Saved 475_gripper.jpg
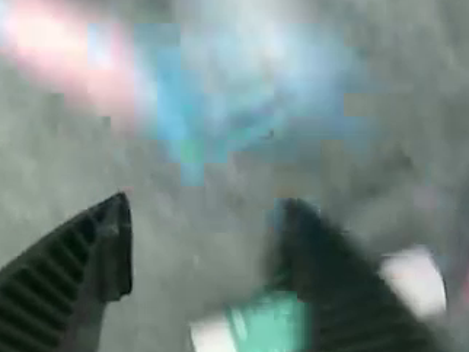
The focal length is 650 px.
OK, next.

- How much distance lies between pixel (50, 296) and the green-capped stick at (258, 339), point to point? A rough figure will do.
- 12 centimeters
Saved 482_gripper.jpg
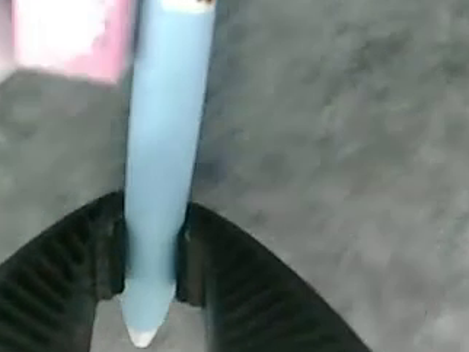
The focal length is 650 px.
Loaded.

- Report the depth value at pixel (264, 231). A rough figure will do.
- 13 centimeters
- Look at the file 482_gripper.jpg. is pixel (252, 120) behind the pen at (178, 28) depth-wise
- yes
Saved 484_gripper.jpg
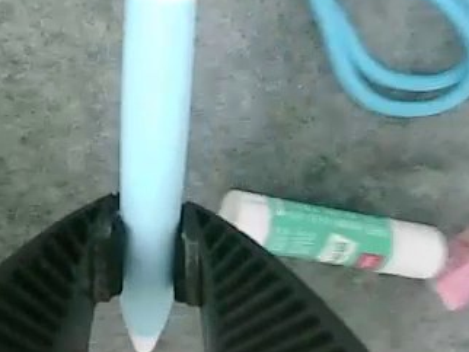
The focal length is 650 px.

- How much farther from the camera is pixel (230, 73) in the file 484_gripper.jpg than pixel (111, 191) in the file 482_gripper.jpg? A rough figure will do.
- 9 centimeters
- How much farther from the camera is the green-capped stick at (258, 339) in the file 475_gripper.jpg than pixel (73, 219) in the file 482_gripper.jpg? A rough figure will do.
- 9 centimeters
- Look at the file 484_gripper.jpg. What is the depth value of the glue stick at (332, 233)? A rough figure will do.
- 23 centimeters
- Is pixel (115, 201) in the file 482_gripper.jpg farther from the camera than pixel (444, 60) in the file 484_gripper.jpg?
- no
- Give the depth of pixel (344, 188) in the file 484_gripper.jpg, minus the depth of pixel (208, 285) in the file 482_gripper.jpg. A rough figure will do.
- 14 centimeters
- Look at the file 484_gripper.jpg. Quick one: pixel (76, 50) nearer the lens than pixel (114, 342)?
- yes
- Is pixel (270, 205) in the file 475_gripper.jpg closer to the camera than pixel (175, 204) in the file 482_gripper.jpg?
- no
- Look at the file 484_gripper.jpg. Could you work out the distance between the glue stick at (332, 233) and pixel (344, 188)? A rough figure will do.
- 2 centimeters
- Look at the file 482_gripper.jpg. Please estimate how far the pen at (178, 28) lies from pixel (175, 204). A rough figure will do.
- 3 centimeters
